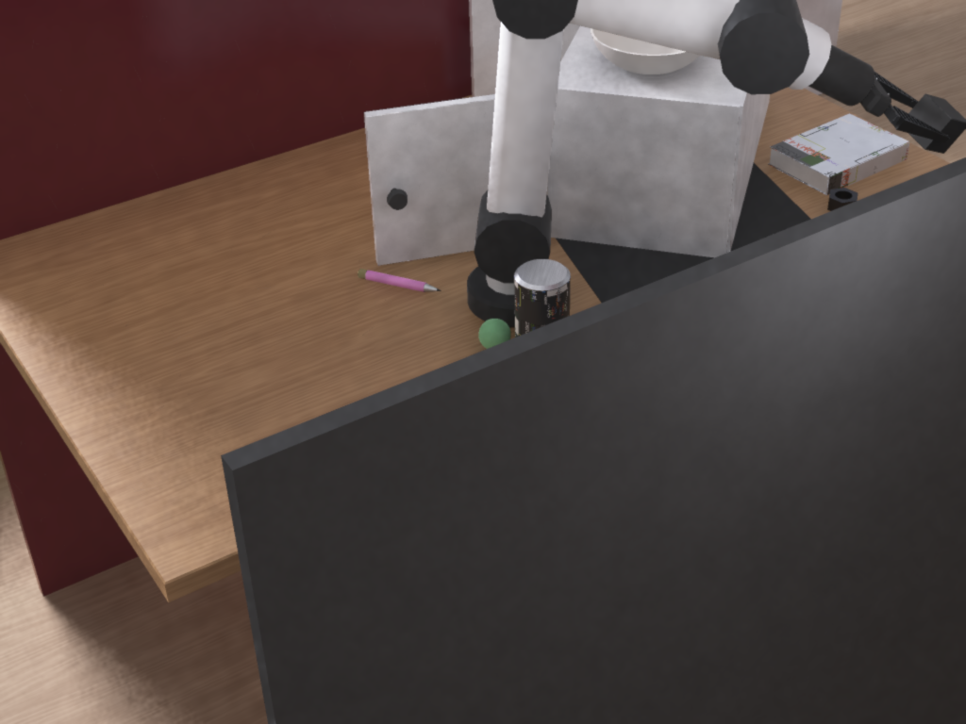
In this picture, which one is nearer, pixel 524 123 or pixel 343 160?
pixel 524 123

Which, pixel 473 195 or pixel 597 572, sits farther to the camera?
pixel 473 195

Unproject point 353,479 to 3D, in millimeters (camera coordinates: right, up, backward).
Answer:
(-99, -90, -1084)

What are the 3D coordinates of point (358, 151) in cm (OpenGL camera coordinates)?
(-19.2, 32.4, -217.7)

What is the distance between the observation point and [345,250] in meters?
1.948

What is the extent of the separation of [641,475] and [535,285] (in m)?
0.416

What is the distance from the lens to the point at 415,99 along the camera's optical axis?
2.266 meters

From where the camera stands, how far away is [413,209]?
1.872 m

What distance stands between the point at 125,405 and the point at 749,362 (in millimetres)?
773

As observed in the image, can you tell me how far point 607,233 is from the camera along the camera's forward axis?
1.932 metres

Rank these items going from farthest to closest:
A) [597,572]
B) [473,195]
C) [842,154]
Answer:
[842,154] → [473,195] → [597,572]

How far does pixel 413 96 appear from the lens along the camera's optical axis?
226.2 cm

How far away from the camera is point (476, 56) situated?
2.233 meters

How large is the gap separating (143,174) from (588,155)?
662 millimetres

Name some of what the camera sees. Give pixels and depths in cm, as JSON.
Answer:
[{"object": "ball", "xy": [493, 333], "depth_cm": 172.5}, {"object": "marker", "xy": [395, 281], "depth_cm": 186.4}]

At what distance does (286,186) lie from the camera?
2.095m

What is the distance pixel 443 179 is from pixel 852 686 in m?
0.824

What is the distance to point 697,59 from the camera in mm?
1886
